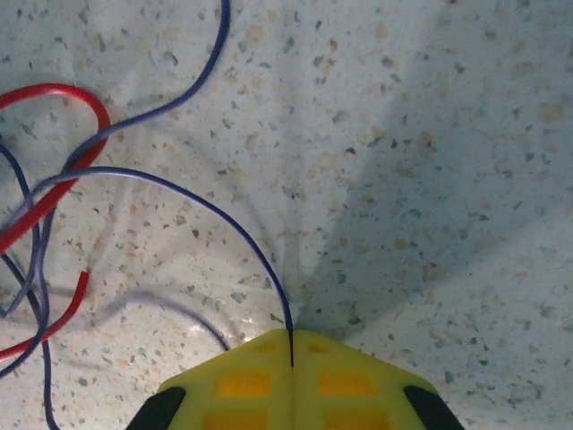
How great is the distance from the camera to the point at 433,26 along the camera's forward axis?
7.3cm

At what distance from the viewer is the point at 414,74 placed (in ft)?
0.247

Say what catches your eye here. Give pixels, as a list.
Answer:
- blue cable [181,191]

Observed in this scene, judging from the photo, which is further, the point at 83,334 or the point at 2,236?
the point at 83,334

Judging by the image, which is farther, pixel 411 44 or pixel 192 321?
pixel 192 321

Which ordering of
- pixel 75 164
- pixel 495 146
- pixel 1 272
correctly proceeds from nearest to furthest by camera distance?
pixel 495 146 → pixel 75 164 → pixel 1 272

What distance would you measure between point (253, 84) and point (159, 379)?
9.3 centimetres

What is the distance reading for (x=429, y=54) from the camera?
7.4 centimetres

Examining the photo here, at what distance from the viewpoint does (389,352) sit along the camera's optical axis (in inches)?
3.49

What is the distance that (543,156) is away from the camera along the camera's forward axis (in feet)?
0.235

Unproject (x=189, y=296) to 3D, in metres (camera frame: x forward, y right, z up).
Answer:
(0.102, -0.029, -0.022)

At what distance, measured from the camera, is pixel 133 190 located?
10.0 centimetres

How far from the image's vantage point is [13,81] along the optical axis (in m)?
0.104

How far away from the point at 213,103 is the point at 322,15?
0.108 ft

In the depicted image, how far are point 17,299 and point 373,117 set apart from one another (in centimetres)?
12.7

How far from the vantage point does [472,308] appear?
0.081 m

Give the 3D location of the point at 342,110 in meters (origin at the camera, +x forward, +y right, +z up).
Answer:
(0.081, 0.013, 0.025)

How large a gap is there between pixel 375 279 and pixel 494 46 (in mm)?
56
